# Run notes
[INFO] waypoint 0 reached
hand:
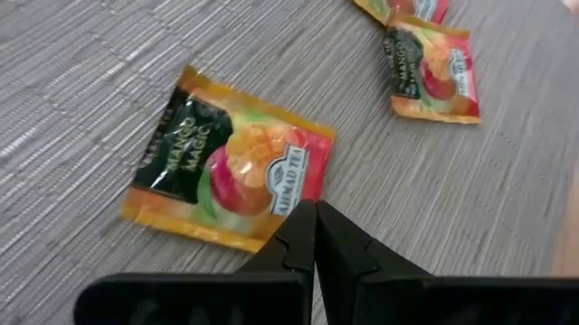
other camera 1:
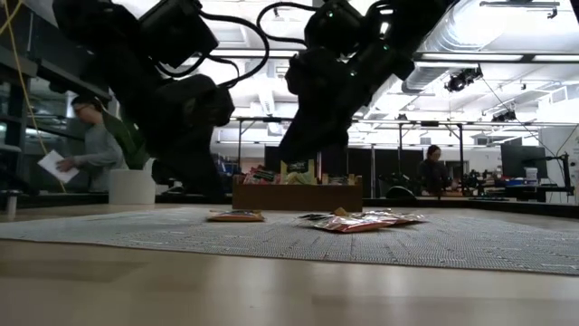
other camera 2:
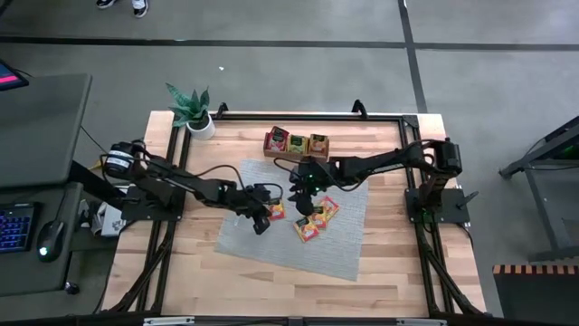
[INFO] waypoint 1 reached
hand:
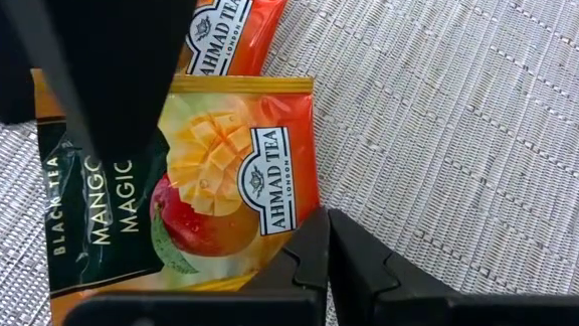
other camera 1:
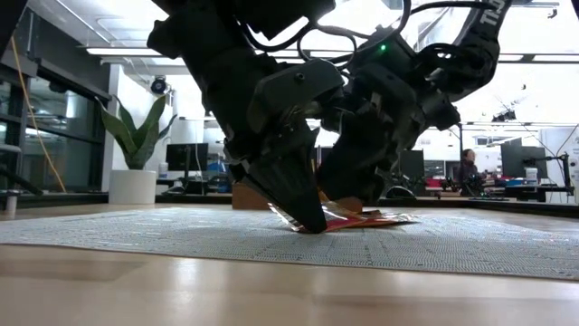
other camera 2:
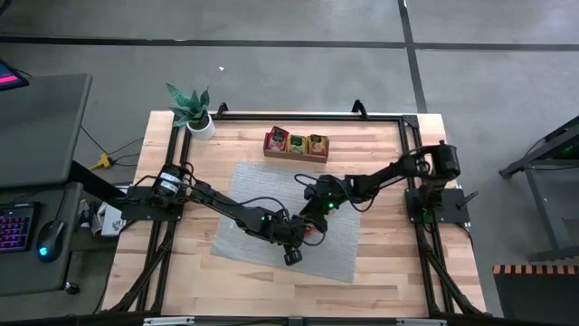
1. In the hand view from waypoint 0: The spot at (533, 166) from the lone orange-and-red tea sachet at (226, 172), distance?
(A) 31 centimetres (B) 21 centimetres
B
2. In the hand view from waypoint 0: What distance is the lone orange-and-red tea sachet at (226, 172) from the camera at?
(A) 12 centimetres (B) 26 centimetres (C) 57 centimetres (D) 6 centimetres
A
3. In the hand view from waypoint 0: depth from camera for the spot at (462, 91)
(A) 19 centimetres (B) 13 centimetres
A
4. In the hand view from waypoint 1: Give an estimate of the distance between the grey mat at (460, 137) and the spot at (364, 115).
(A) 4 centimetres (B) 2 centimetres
A
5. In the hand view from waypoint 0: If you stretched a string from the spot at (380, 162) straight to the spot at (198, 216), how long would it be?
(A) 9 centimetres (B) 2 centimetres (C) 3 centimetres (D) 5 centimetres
A
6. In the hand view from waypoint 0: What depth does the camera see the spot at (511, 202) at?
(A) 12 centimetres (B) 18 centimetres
B
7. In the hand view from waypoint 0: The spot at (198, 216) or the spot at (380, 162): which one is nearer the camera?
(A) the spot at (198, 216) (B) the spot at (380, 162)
A
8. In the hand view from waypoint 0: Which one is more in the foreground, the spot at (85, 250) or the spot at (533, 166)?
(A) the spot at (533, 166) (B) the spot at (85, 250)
B
